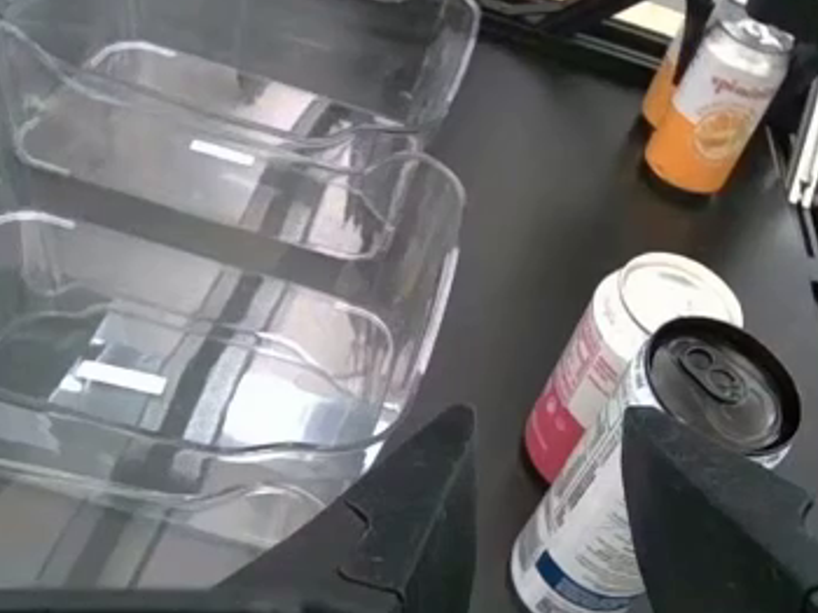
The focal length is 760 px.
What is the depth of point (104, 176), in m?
0.45
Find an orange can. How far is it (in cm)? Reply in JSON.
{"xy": [725, 101], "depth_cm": 55.0}
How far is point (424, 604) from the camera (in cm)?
7.1
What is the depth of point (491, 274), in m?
0.49
